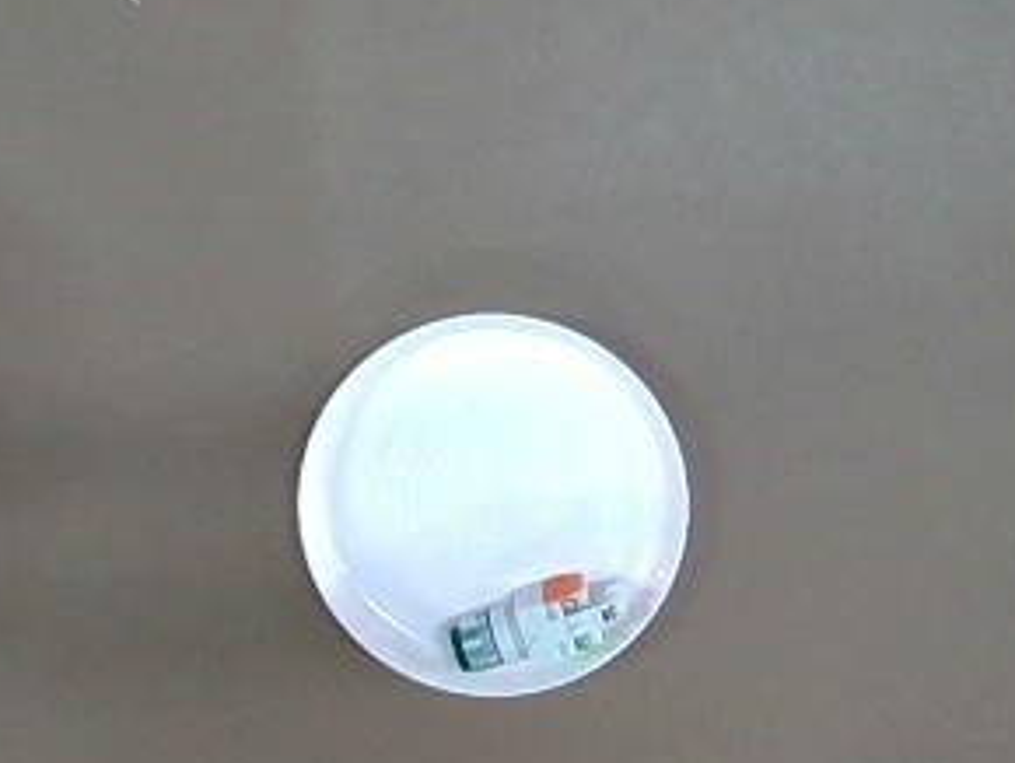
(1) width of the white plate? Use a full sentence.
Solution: To fit around the white plate, the fingers should spread 18 cm.
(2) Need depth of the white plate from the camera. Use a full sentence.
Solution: Looking through the camera, the white plate is about 65 cm away.
